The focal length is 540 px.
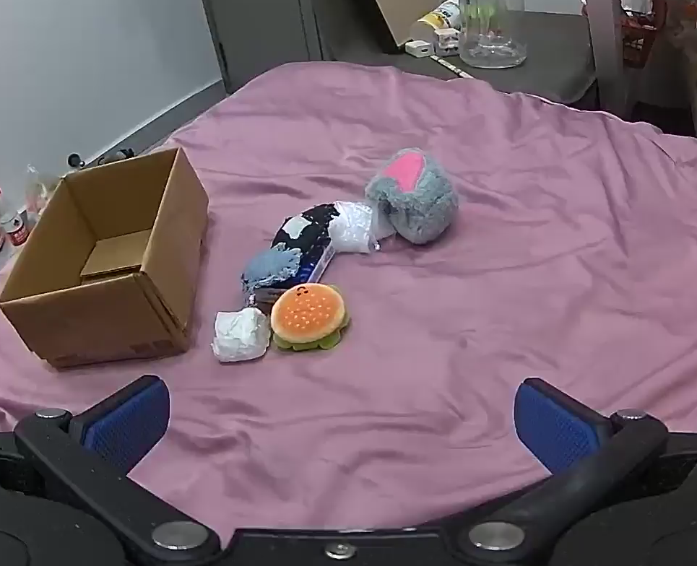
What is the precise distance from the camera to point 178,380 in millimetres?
417

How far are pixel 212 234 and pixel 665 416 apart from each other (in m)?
0.453

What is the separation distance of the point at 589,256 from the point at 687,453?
1.262ft

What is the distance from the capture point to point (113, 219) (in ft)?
1.843

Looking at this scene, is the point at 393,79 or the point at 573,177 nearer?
the point at 573,177

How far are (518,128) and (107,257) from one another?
19.18 inches

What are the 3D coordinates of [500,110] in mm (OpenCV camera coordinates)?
(187, -208, 615)

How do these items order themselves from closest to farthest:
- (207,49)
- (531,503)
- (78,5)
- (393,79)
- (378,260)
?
1. (531,503)
2. (378,260)
3. (393,79)
4. (78,5)
5. (207,49)

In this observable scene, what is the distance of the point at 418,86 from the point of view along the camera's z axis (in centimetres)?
69.2

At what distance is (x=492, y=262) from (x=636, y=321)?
0.135m

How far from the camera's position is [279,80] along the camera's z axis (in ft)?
2.596

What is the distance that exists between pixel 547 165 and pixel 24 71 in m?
1.414

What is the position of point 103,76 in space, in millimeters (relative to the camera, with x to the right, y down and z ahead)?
(-759, -630, 1459)

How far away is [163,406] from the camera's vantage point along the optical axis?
0.415 feet

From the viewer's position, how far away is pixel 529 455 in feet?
1.061

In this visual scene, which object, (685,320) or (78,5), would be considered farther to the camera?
(78,5)

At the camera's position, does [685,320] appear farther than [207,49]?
No

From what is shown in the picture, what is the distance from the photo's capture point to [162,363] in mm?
436

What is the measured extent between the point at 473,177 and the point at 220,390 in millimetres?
333

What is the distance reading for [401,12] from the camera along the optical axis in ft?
2.962

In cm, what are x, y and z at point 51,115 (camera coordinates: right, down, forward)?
(-88.1, -48.5, 137.0)

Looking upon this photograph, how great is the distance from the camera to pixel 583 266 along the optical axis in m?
0.423

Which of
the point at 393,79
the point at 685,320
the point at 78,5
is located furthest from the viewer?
the point at 78,5
